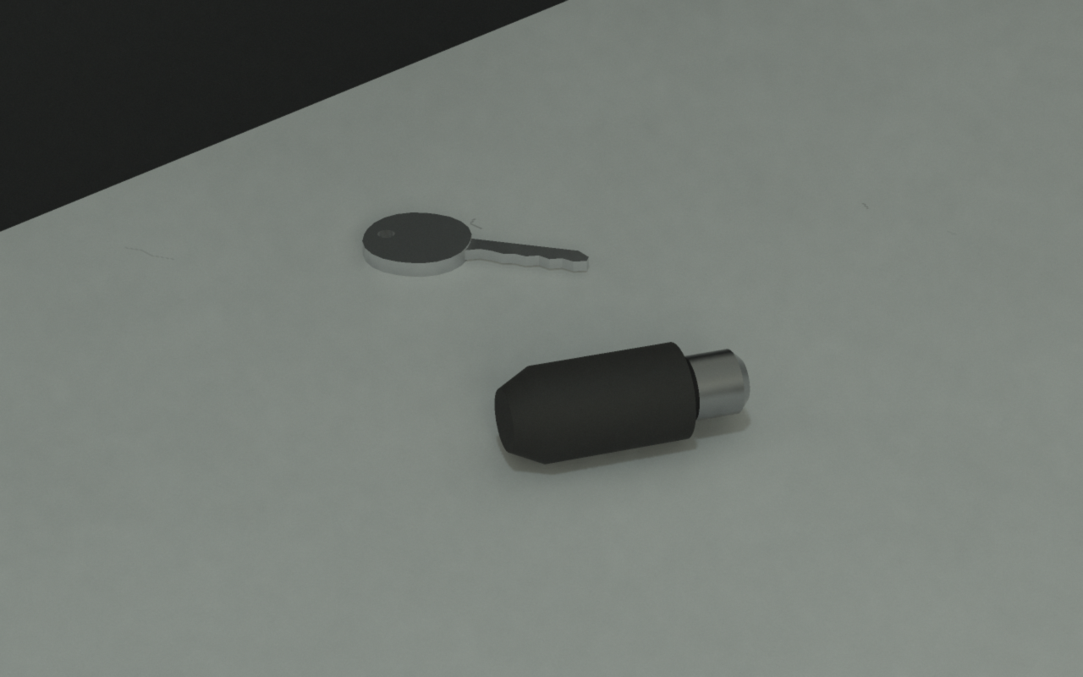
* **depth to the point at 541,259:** 645mm
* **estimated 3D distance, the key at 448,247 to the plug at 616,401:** 97mm
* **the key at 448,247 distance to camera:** 647mm
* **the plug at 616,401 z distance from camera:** 564mm
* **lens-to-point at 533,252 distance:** 646mm
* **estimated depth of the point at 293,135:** 707mm
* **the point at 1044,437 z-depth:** 581mm
